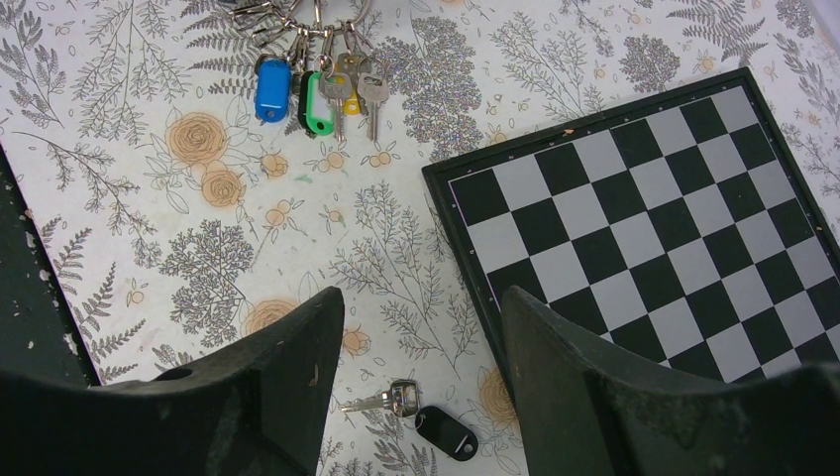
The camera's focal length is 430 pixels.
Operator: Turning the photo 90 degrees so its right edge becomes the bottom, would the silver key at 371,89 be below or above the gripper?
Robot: above
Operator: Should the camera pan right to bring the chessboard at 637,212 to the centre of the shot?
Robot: yes
